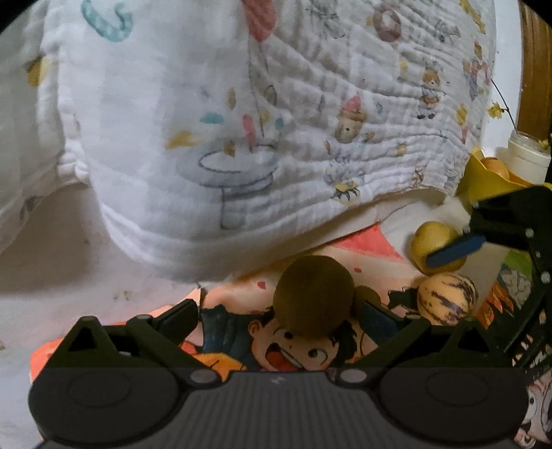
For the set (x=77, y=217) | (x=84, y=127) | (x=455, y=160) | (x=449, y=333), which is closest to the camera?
(x=84, y=127)

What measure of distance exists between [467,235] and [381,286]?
0.312 ft

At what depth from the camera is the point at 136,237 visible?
0.07m

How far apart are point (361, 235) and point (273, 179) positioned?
190 millimetres

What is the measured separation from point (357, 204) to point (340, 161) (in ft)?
0.13

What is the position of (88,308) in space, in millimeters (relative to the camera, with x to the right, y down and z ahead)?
(-141, 51, 146)

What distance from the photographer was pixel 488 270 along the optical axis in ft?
0.78

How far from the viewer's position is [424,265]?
0.22 meters

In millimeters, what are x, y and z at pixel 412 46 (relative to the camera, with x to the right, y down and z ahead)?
(111, -160, 145)

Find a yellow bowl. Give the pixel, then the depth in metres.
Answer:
(483, 180), 0.283 metres

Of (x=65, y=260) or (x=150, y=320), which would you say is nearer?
(x=150, y=320)

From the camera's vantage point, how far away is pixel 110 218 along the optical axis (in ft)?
0.25

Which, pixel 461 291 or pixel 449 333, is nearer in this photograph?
pixel 449 333

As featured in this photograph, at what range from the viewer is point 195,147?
65mm

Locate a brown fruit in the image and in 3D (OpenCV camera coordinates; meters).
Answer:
(314,297), at (0.024, 0.039, 0.167)

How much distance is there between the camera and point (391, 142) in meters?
0.19

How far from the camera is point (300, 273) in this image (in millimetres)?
176

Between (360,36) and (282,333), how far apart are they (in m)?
0.22

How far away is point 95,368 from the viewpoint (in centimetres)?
4.9
